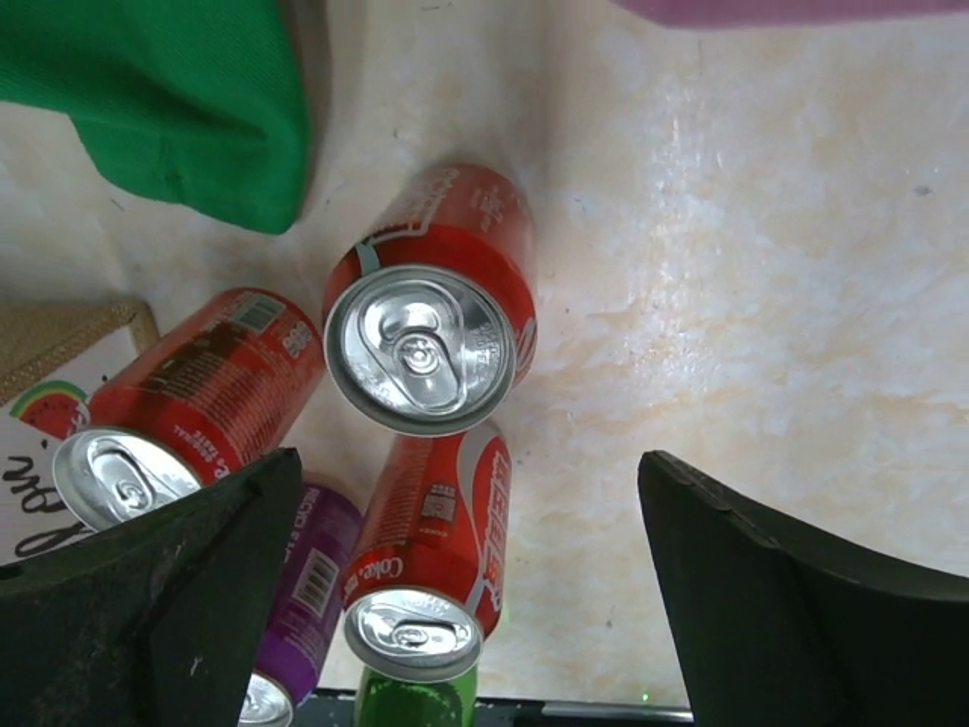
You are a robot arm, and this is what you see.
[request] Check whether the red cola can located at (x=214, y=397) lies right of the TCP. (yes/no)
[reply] no
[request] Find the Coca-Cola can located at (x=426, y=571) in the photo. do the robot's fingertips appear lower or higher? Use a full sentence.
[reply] In the photo, the robot's fingertips appear higher than the Coca-Cola can located at (x=426, y=571).
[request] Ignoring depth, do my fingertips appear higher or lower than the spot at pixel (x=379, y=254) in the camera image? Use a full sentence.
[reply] The fingertips are lower in the camera image.
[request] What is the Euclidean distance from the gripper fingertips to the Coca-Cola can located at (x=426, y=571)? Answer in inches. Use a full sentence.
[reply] The Coca-Cola can located at (x=426, y=571) lies roughly 3.5 inches from the fingertips.
